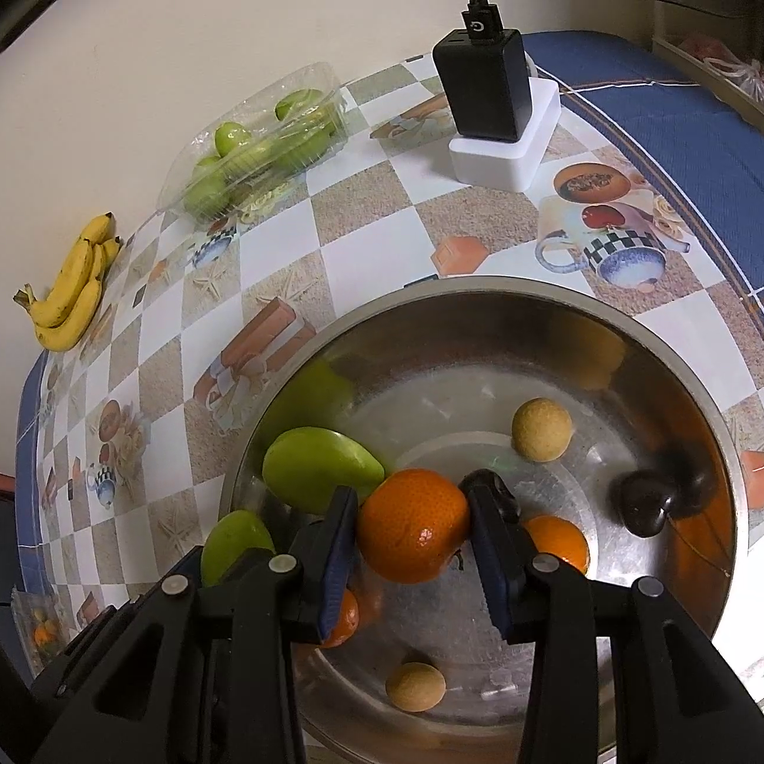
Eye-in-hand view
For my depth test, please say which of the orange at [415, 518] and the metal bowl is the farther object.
the metal bowl
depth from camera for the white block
0.173 m
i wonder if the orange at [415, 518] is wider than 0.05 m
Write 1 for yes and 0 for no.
0
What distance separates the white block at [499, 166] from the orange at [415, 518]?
0.194 m
